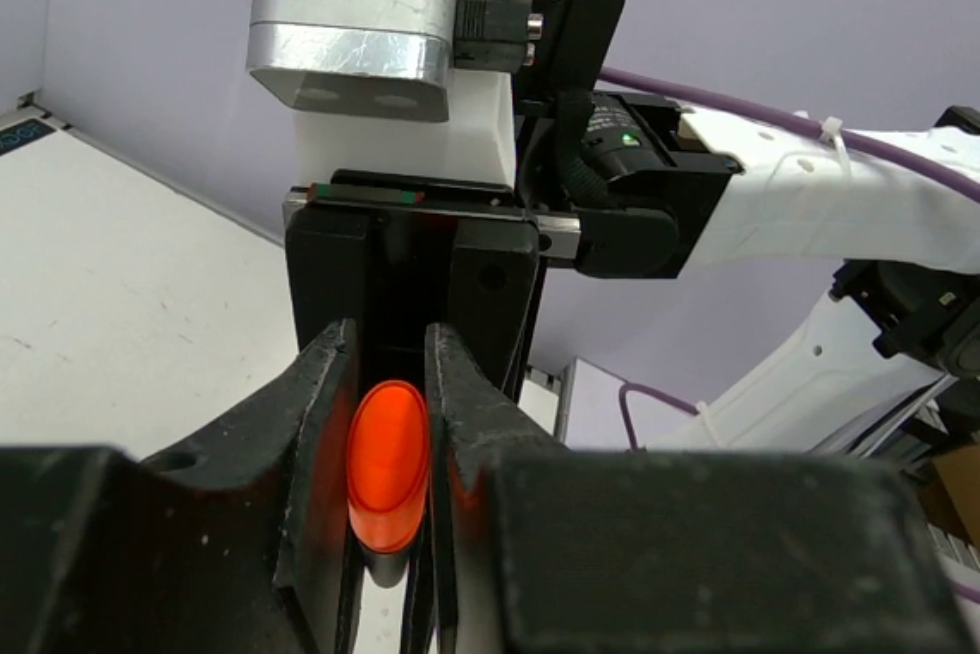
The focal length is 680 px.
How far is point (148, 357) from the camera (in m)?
0.60
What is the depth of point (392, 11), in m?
0.13
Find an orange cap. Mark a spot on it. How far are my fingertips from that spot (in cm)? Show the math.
Where the fingertips would meet: at (392, 339), depth: about 14.9 cm
Orange cap: at (389, 432), depth: about 12.8 cm
Forward = object depth - fingertip depth = 12.8 - 14.9 = -2.1 cm
Right of the fingertips: about 0.0 cm
Down from the fingertips: about 1.5 cm
Distance = sqrt(forward^2 + right^2 + down^2) = sqrt((-2.1)^2 + 0.0^2 + 1.5^2) = 2.6 cm
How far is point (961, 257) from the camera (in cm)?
33.3
